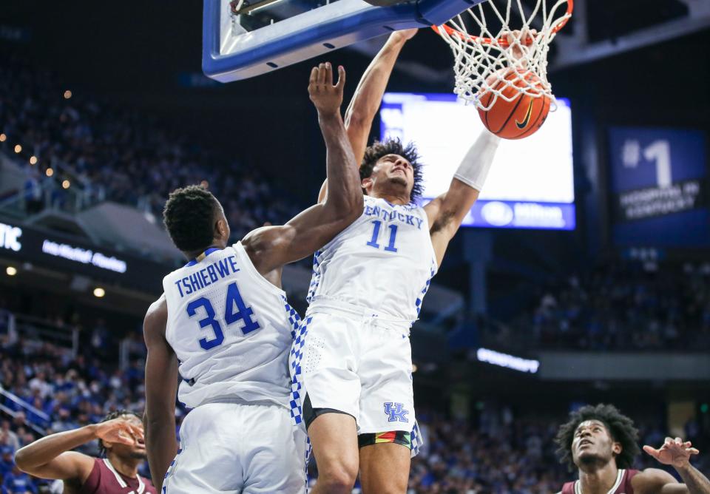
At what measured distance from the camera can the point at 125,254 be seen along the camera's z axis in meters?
15.6

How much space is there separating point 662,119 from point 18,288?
15943mm

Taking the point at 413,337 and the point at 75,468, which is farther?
the point at 413,337

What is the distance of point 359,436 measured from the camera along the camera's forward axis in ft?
11.7

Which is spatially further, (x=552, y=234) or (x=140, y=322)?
(x=552, y=234)

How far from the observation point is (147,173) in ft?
60.7

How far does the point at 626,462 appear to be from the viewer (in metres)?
5.52

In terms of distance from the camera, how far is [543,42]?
4629 millimetres

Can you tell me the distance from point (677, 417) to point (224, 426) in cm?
2202

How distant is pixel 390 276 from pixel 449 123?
15745 millimetres

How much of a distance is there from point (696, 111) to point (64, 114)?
1535 centimetres

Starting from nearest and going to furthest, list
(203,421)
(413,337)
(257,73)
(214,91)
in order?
(203,421)
(257,73)
(413,337)
(214,91)

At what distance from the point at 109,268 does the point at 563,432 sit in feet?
35.8

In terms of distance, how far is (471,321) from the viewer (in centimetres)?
1948

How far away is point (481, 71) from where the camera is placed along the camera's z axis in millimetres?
7664

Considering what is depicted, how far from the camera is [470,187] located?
430 cm

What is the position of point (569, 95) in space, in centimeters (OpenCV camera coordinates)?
(523, -368, 2319)

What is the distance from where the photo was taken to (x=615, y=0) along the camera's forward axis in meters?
22.0

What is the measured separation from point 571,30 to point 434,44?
3.09 m

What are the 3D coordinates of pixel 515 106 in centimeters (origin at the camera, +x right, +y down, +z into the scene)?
(75, -65, 443)

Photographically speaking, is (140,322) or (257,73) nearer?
(257,73)

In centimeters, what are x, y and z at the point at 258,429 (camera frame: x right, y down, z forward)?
(-34, 65, 337)

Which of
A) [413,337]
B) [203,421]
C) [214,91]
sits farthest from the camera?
[214,91]
